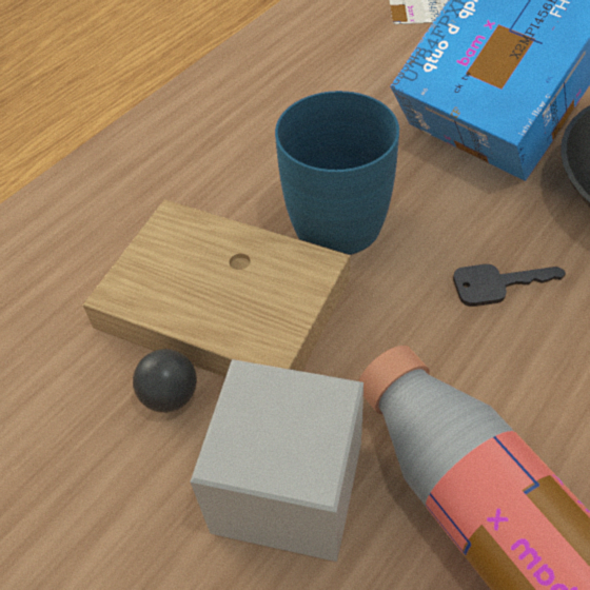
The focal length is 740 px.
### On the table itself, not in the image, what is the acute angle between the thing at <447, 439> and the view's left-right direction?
58 degrees

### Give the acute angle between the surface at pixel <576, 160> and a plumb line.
40 degrees

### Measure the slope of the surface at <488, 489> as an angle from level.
22 degrees

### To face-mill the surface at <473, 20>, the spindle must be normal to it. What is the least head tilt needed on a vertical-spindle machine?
29 degrees

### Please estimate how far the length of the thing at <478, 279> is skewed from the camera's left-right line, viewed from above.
8 degrees

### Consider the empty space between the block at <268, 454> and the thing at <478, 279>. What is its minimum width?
10 centimeters

